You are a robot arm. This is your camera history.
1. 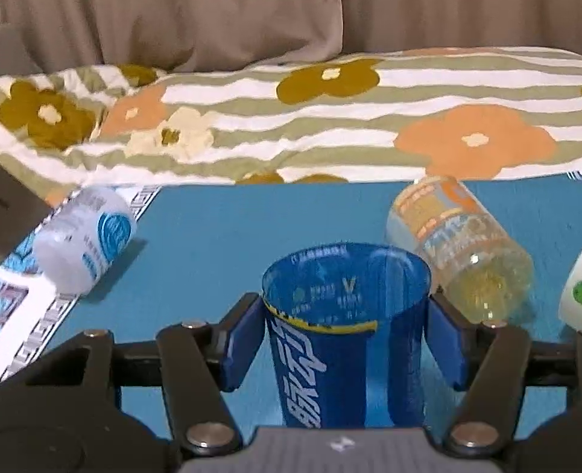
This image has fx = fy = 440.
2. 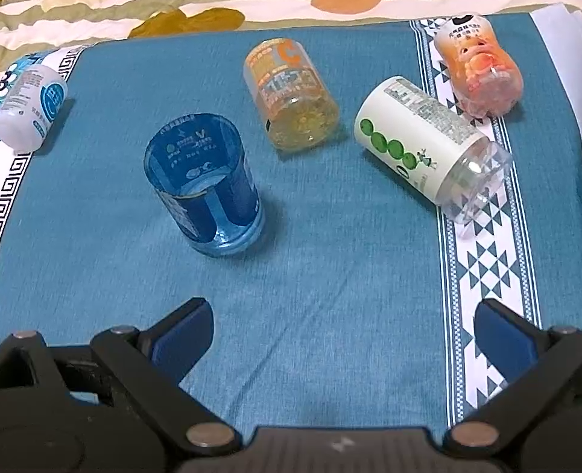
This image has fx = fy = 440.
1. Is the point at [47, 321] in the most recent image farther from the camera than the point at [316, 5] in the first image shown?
Nope
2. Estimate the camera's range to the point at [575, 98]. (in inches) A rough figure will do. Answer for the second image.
14 inches
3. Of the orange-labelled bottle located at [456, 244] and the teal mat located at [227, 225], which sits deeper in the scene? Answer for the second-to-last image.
The teal mat
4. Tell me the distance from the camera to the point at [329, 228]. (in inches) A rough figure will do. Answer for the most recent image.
13 inches
